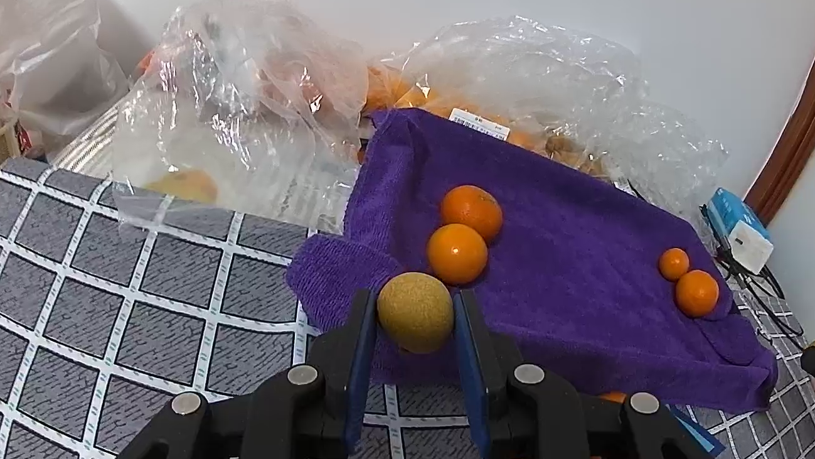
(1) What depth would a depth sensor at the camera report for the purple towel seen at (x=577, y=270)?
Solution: 26.7 centimeters
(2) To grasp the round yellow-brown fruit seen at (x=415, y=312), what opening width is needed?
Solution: 2.2 centimeters
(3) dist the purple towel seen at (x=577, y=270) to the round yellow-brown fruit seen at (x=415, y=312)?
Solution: 20.3 centimeters
